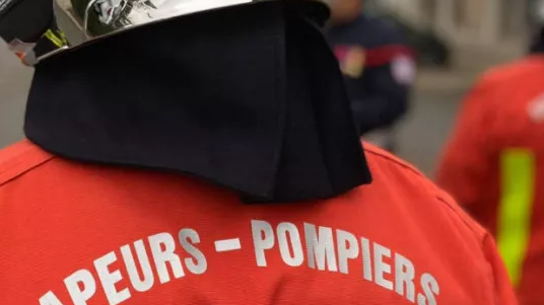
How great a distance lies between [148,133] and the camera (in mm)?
989

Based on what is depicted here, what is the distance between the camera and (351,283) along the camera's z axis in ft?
3.46

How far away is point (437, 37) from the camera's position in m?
20.7

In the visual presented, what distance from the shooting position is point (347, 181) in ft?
3.54

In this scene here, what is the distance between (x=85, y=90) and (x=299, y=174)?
0.27 meters

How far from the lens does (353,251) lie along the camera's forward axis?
108 centimetres

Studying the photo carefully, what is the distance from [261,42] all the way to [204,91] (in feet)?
0.29

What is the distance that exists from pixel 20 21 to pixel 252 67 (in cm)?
32

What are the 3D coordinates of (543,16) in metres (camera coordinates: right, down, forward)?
(0.79, -0.40, 2.68)

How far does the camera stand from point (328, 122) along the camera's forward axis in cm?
109

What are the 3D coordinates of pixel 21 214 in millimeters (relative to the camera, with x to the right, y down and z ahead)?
(-278, 70, 977)

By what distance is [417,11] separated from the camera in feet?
105

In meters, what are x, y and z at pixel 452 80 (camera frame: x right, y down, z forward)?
(3.60, -1.46, 18.25)

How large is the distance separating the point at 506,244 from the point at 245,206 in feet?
6.10

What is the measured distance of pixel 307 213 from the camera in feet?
3.49

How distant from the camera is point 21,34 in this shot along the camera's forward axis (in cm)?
110

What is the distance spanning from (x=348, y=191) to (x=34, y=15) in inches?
17.4

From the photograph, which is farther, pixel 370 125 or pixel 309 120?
pixel 370 125

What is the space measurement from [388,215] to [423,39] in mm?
19568

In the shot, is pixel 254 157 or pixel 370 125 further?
pixel 370 125

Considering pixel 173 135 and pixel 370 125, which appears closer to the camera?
pixel 173 135
